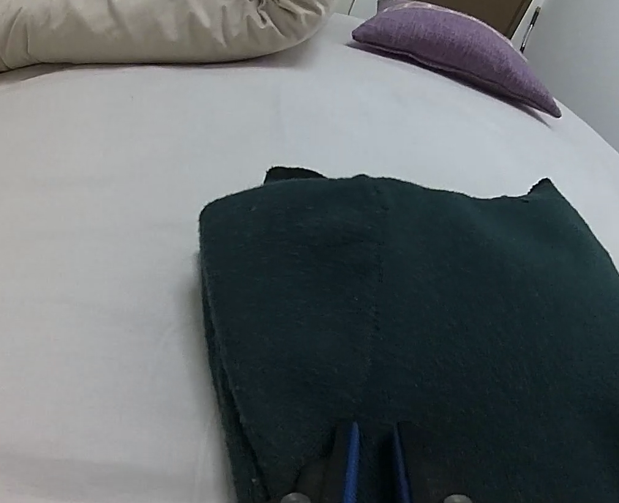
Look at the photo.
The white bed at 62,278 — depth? 162 mm.
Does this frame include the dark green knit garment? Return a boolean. True
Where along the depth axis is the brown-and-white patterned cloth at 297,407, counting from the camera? Brown-and-white patterned cloth not found.
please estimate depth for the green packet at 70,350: Green packet not visible.
